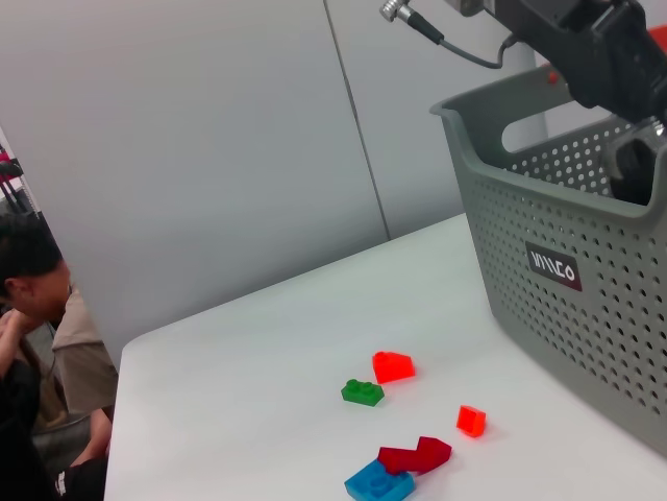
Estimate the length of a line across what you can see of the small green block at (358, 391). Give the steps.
Real size ≈ 3.4 cm
Endpoints: (343, 388), (382, 396)
Size in the image = √((382 - 343)² + (396 - 388)²) = 40 px
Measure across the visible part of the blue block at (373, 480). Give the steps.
Real size ≈ 4.3 cm
Endpoints: (347, 480), (413, 480)
Size in the image = 413 - 347 = 66 px
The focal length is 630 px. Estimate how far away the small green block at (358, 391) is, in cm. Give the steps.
Depth = focal length × real size / size in the image = 630 × 3.4 / 40 = 53.5 cm
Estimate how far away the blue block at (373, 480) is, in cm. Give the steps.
Depth = focal length × real size / size in the image = 630 × 4.3 / 66 = 41.0 cm
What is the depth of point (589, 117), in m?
0.809
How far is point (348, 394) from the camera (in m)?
0.518
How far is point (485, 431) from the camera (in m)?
0.439
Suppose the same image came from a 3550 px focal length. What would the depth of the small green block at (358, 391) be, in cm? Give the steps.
Depth = focal length × real size / size in the image = 3550 × 3.4 / 40 = 301.8 cm
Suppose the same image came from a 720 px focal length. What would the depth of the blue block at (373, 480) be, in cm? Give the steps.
Depth = focal length × real size / size in the image = 720 × 4.3 / 66 = 46.9 cm
